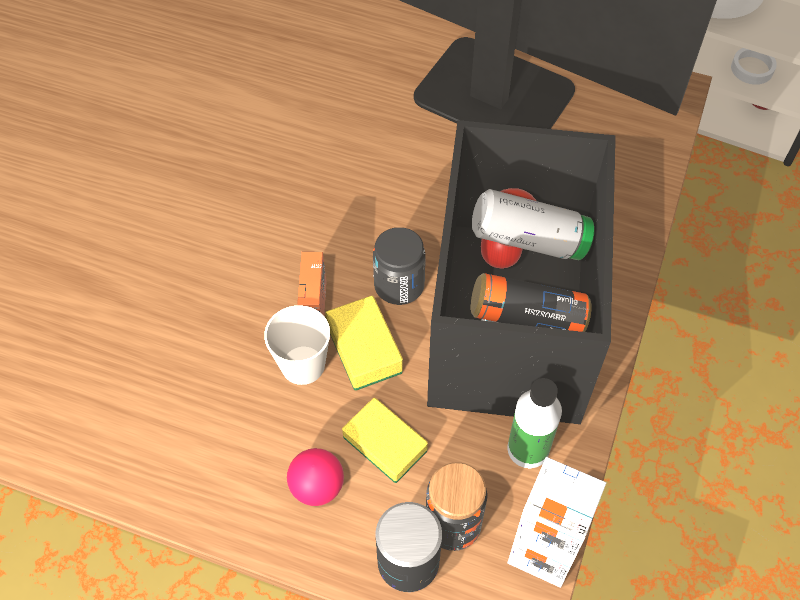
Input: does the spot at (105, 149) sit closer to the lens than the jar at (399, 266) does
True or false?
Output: False.
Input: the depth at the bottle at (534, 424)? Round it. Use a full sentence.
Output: Along the camera's viewing axis, the bottle at (534, 424) is 1.2 metres out.
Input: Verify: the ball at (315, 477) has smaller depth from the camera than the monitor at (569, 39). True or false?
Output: True.
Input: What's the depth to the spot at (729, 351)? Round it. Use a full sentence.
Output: The spot at (729, 351) appears at a camera distance of 2.1 metres.
